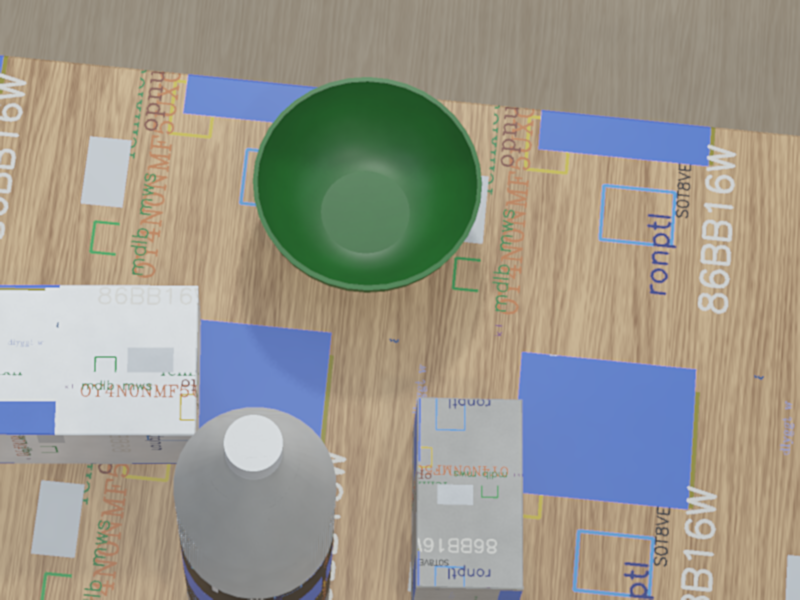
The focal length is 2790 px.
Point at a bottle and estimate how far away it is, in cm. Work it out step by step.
Position in the image: (255, 508)
Opposite edges: (175, 503), (335, 503)
Apparent size = 335 - 175 = 160 px
True size: about 8.6 cm
Depth = focal length * true size / apparent size = 2790 * 8.6 / 160 = 150.0 cm
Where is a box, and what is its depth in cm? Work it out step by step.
Position in the image: (467, 499)
Opposite edges: (412, 498), (522, 498)
Apparent size = 522 - 412 = 110 px
True size: about 6.6 cm
Depth = focal length * true size / apparent size = 2790 * 6.6 / 110 = 167.4 cm
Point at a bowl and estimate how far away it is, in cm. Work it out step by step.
Position in the image: (367, 184)
Opposite edges: (289, 106), (445, 262)
Apparent size = sqrt((445 - 289)^2 + (262 - 106)^2) = 221 px
True size: about 14.1 cm
Depth = focal length * true size / apparent size = 2790 * 14.1 / 221 = 178.0 cm
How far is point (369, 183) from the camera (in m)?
1.81
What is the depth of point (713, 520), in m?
1.75
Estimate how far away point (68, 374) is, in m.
1.70
